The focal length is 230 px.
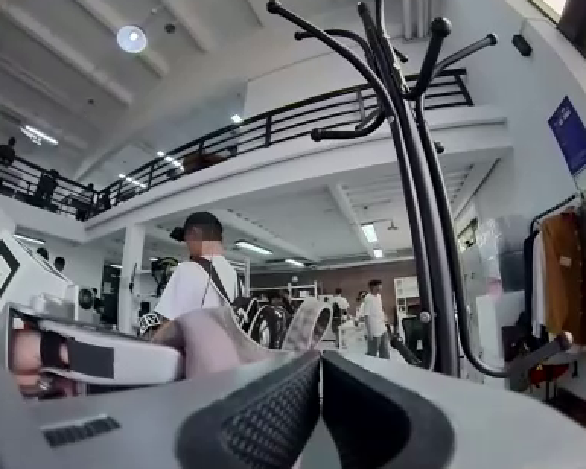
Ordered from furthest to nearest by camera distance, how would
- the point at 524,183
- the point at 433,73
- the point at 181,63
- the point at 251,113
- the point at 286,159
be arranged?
the point at 181,63
the point at 251,113
the point at 286,159
the point at 524,183
the point at 433,73

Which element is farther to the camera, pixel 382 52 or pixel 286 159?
pixel 286 159

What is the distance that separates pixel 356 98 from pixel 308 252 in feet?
11.054

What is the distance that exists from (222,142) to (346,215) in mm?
2172

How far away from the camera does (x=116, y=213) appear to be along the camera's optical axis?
382.6 centimetres

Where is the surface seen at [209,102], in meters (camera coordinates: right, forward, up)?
(-1.665, 4.068, 2.536)

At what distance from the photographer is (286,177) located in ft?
7.980

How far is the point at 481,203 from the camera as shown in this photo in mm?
2385

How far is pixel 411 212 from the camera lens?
23.3 centimetres

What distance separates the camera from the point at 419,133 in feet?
0.837

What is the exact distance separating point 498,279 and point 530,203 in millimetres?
740

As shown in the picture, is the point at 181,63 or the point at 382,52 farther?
the point at 181,63

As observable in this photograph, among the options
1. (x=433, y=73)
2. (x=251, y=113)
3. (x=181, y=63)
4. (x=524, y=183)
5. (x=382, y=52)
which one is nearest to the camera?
(x=433, y=73)

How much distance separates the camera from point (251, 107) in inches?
133.18

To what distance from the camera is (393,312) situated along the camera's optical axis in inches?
175.07

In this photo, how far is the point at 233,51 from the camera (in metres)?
3.785

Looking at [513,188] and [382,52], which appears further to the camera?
[513,188]

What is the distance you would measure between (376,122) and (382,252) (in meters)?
4.806

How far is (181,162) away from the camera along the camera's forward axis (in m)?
3.724

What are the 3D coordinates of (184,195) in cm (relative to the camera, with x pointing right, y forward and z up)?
(-150.4, 308.1, 53.5)

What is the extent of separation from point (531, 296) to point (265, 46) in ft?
16.213

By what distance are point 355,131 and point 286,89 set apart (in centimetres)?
354.9

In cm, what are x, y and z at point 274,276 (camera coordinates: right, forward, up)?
(-44.8, 551.2, -100.5)
